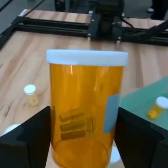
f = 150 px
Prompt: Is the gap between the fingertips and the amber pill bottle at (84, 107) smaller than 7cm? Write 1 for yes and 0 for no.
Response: 1

